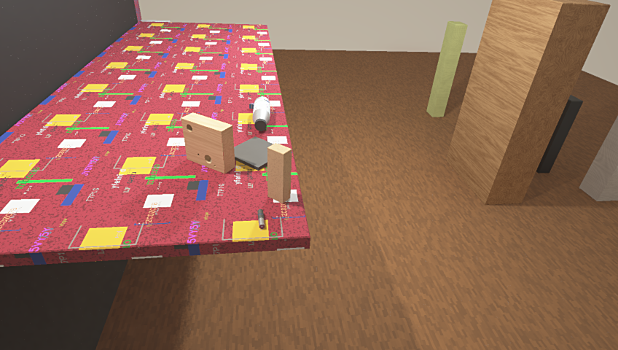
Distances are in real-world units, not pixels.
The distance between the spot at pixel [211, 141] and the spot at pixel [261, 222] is 0.225 metres.
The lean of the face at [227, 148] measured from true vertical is 0 deg.
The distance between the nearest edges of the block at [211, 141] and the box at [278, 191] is 0.124 metres.
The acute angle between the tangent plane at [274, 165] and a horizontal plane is 90 deg.
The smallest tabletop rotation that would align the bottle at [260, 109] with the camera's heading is 6 deg.
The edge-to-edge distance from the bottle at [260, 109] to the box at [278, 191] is 0.256 metres.
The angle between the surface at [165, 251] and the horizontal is 90 deg.
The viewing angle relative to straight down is 57 deg.
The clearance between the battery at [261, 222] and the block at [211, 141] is 0.155 metres.
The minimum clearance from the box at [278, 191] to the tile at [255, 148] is 0.086 metres.
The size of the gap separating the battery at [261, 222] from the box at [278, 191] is 0.045 metres.
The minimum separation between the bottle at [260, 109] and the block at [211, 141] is 0.155 metres.
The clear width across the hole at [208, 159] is 0.020 metres.
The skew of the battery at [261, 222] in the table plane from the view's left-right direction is 80 deg.
